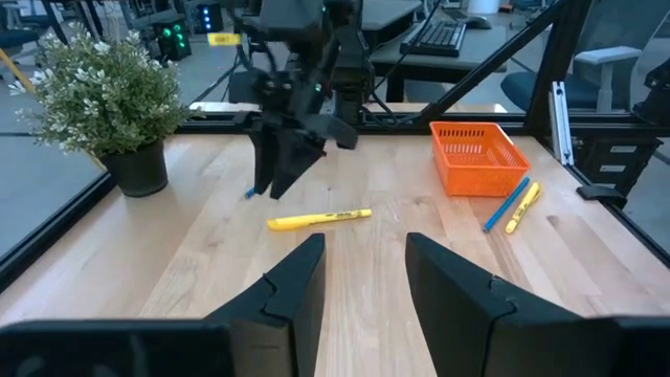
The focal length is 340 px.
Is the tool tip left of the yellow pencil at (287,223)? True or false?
false

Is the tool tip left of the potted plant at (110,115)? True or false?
false

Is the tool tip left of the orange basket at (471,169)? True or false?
true

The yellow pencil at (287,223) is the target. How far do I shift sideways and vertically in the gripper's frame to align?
left 7.5 cm / down 13.1 cm

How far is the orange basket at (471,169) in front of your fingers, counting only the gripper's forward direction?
about 34.3 cm

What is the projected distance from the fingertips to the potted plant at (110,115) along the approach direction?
about 29.8 cm

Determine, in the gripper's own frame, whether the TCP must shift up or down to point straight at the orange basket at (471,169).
down

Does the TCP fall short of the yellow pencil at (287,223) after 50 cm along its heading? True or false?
false

